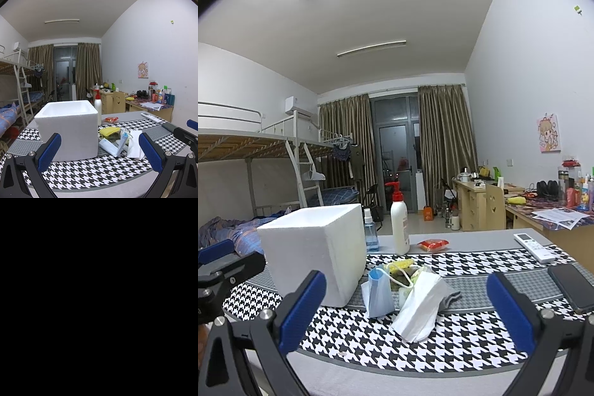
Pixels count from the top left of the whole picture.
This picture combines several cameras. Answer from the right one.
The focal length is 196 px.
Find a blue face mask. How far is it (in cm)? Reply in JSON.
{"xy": [379, 295], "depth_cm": 26.7}
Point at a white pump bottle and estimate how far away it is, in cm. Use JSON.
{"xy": [399, 222], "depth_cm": 50.6}
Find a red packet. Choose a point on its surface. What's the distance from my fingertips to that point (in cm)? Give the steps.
Where the fingertips would meet: pixel (407, 270), depth ≈ 12.9 cm
Red packet: pixel (433, 244), depth ≈ 52.6 cm
Forward = object depth - fingertip depth = 52.6 - 12.9 = 39.7 cm
Right of the fingertips ≈ 7.5 cm
Down from the fingertips ≈ 3.9 cm
Distance = √(forward² + right² + down²) = √(39.7² + 7.5² + 3.9²) = 40.6 cm
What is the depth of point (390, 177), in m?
4.117
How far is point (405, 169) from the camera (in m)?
4.053
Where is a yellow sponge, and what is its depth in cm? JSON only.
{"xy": [402, 264], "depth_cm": 36.0}
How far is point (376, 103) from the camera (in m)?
3.748
